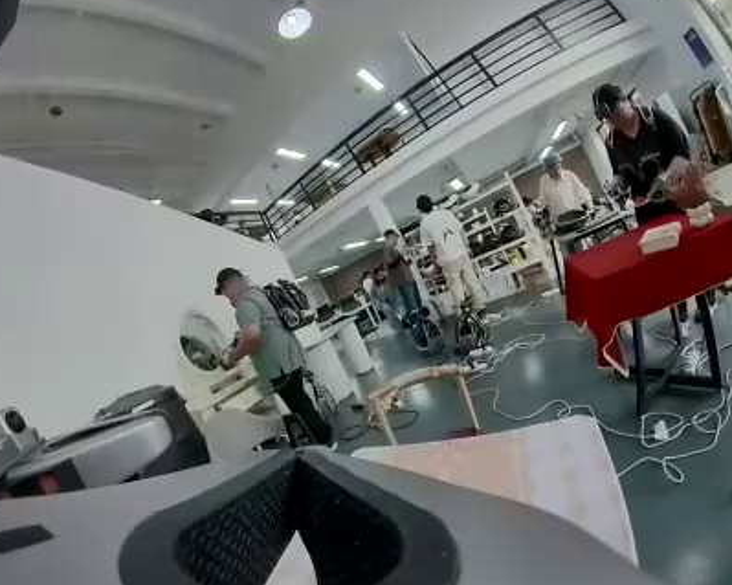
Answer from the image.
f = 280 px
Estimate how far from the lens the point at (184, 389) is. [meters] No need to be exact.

About 2.0 meters

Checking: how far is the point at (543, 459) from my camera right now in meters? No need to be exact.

About 0.5 meters

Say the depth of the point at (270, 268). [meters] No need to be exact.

About 3.6 meters

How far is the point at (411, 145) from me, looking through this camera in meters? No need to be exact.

About 4.3 meters

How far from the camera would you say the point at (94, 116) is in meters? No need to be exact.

About 3.3 meters

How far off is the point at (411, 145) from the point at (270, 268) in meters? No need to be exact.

About 3.0 meters

